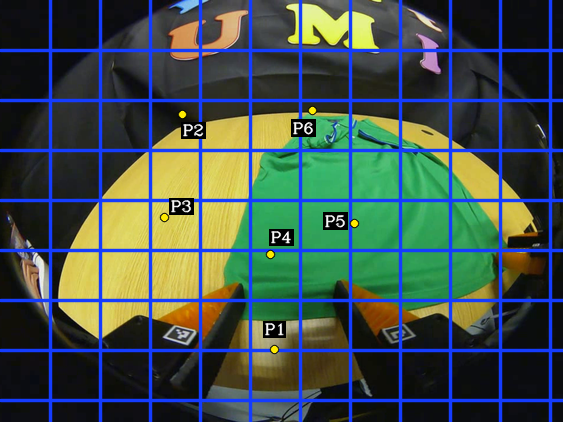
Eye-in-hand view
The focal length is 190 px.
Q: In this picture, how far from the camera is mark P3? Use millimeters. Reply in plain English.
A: Mark P3 sits about 207 mm away.
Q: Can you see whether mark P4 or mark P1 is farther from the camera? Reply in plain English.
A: Mark P4 is more distant.
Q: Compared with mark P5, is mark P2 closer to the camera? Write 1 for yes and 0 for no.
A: 0
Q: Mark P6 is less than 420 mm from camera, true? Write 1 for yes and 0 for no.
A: 0
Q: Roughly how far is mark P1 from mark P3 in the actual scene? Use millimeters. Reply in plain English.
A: Approximately 209 mm.
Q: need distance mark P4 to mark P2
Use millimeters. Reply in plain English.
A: They're about 681 mm apart.
